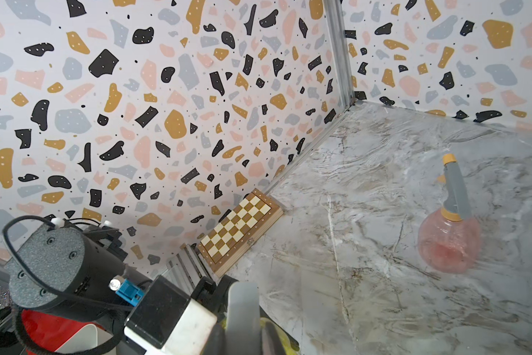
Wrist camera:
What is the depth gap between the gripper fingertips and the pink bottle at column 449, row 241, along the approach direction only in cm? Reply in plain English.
The approach-axis offset between the TCP and the pink bottle at column 449, row 241 is 25.5 centimetres.
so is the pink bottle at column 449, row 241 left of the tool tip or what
no
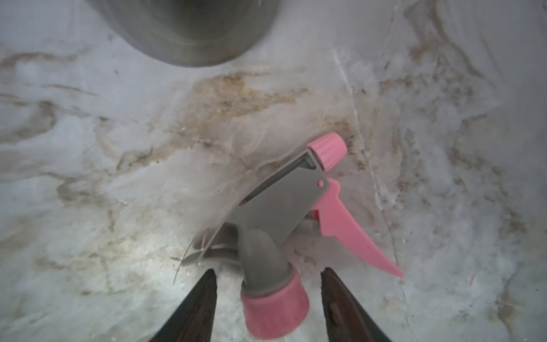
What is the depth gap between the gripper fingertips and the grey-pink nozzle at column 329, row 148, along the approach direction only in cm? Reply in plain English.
The approach-axis offset between the TCP and the grey-pink nozzle at column 329, row 148 is 2.7 centimetres.
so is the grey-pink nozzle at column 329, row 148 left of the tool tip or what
no
